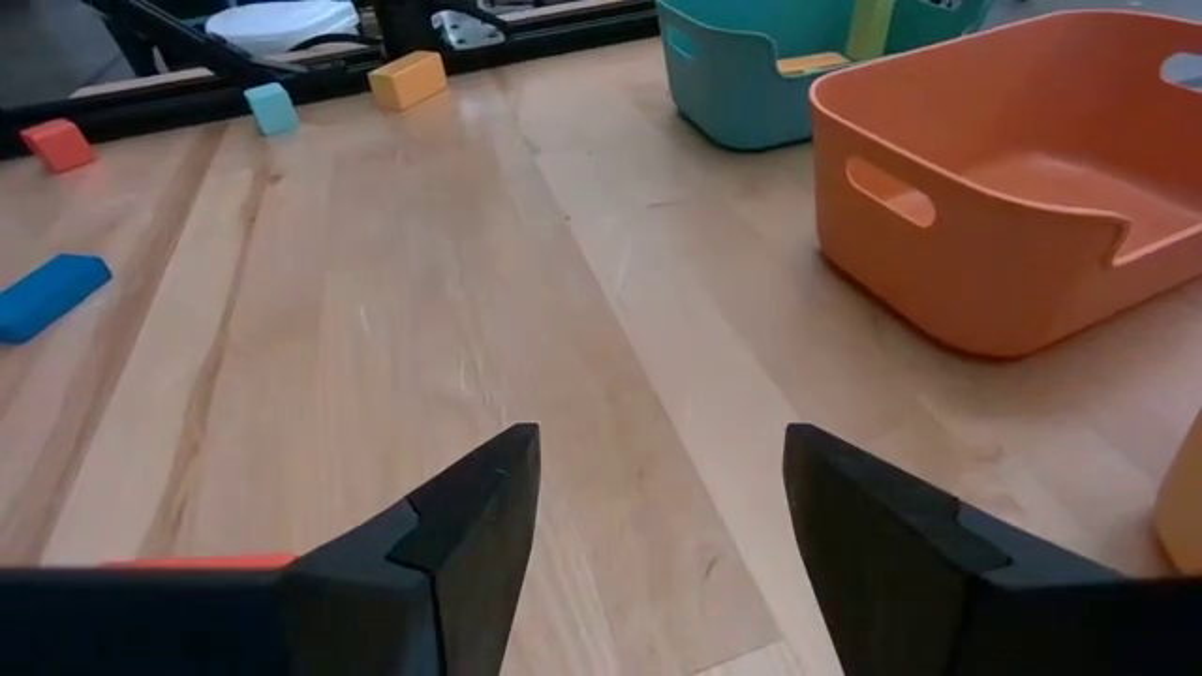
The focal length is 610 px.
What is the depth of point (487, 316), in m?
0.30
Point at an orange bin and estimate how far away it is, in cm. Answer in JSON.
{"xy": [1007, 139], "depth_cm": 34.8}
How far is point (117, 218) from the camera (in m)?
0.41
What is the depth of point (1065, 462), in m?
0.21
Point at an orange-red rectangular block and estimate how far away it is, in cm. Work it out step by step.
Location: (57, 141)
Opposite edges: (49, 121), (65, 169)
Size in pixels = sqrt((65 - 49)^2 + (169 - 121)^2) = 51 px
Actual size ≈ 3.7 cm
Depth = focal length * actual size / size in pixels = 610 * 3.7 / 51 = 44.3 cm
